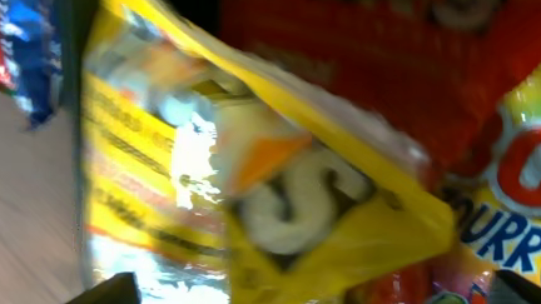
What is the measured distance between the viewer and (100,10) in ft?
0.384

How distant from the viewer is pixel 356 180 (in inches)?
3.20

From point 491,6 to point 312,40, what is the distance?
0.152ft

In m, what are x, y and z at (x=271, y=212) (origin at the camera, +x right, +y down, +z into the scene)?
(0.000, 0.012, 0.083)

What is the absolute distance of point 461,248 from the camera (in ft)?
0.369

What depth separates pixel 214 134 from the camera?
82 millimetres

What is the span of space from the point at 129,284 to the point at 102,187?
27 mm

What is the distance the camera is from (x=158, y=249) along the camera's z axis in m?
0.099

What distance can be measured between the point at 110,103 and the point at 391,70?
0.230ft

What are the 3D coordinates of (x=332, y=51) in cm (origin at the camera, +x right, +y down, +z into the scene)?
(1.7, -2.7, 11.0)

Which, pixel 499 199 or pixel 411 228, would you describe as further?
pixel 499 199

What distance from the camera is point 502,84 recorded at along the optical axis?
9.2cm

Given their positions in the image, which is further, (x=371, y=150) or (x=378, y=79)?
(x=378, y=79)

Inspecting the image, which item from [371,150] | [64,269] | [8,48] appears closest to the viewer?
[371,150]

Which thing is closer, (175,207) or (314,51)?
(175,207)

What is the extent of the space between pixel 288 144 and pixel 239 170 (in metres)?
0.011

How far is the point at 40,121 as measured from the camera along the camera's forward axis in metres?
0.274

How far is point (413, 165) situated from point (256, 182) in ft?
0.109

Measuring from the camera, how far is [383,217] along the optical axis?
0.267ft

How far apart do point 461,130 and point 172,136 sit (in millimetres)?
67

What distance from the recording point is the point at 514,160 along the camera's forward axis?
0.107 meters

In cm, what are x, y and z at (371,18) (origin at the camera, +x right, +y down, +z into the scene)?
(2.7, -3.5, 10.6)

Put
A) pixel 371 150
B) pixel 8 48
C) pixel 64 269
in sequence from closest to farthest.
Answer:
pixel 371 150, pixel 8 48, pixel 64 269
